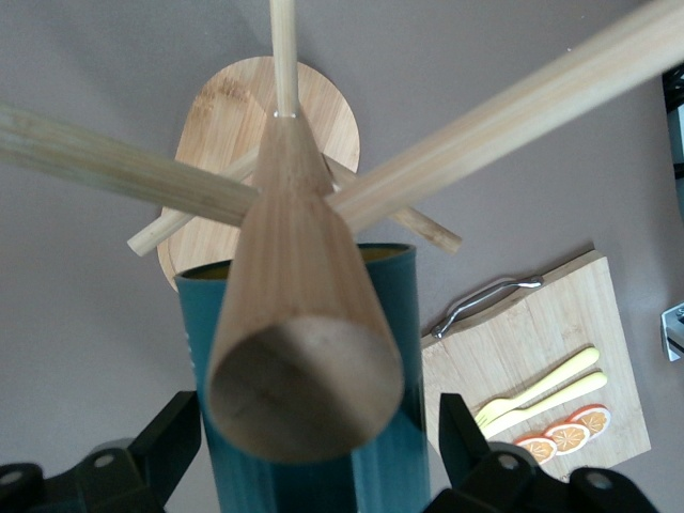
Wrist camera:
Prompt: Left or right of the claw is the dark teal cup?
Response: right

